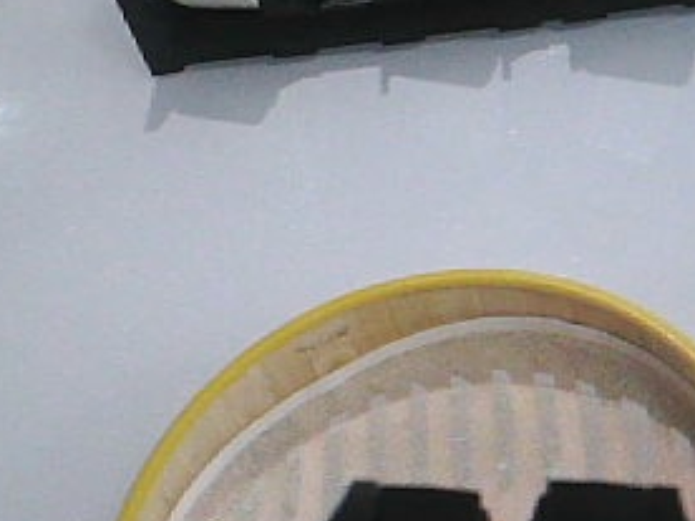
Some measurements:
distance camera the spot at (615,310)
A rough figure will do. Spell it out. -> four hundred twenty-three millimetres
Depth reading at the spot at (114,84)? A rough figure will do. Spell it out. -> six hundred seventy-four millimetres
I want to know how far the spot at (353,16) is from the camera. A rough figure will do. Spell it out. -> six hundred thirty-six millimetres
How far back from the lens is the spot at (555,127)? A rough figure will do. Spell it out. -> five hundred seventy-seven millimetres
